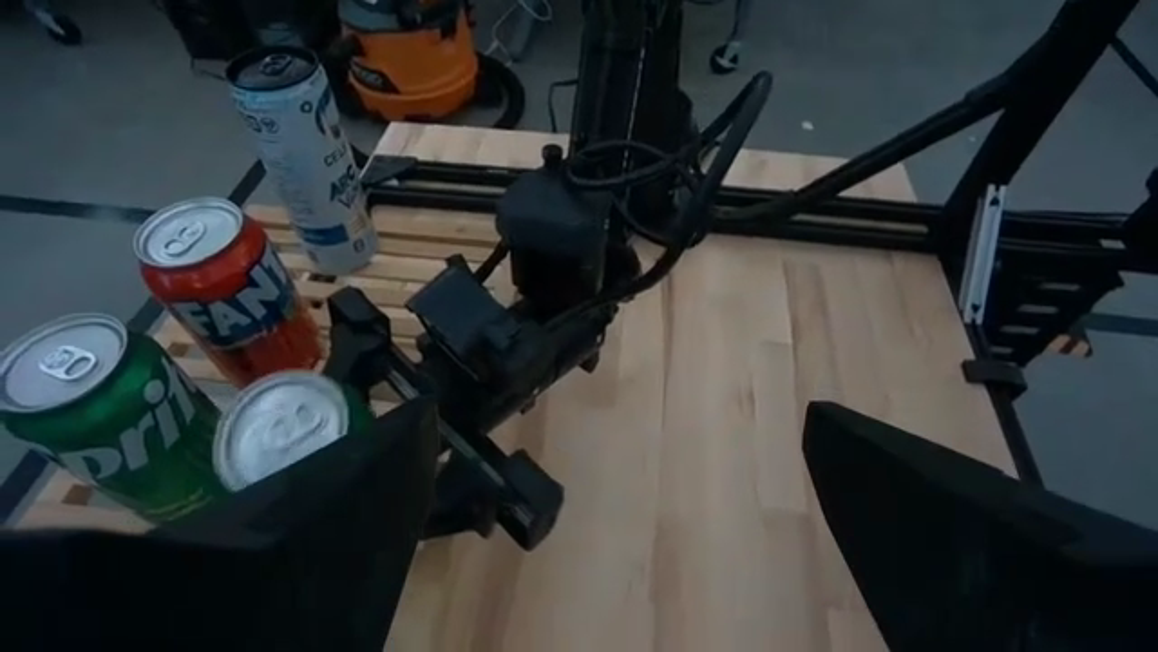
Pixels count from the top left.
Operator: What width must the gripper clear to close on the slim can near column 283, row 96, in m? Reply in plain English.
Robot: Side to side, the width of the slim can near column 283, row 96 is about 0.053 metres.
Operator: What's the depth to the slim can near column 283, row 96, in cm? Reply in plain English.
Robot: Relative to the camera, the slim can near column 283, row 96 sits at a depth of 34.8 centimetres.
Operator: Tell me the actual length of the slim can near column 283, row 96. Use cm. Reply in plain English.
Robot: The span of the slim can near column 283, row 96 along its longest direction is 15.7 centimetres.
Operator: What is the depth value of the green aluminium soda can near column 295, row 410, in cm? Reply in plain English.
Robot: From where the picture was taken, the green aluminium soda can near column 295, row 410 is about 24.1 centimetres away.
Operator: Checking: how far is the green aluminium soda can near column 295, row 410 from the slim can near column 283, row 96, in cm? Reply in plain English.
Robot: The green aluminium soda can near column 295, row 410 and the slim can near column 283, row 96 sit about 21.2 centimetres from each other.
